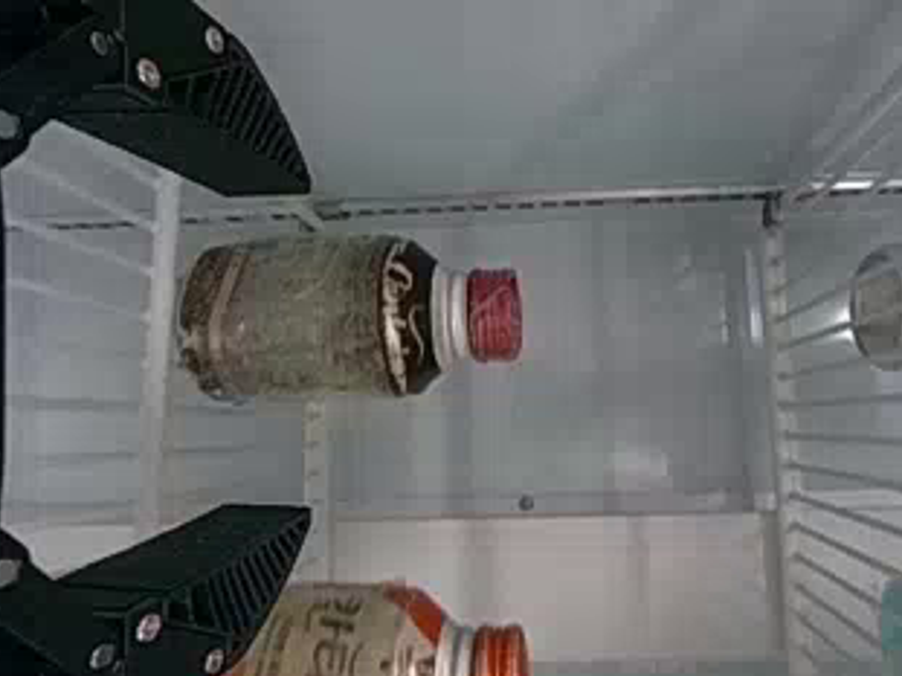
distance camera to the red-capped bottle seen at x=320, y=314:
0.23 metres.
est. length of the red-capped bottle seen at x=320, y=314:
0.13 metres.
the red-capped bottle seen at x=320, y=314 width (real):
0.06 metres.
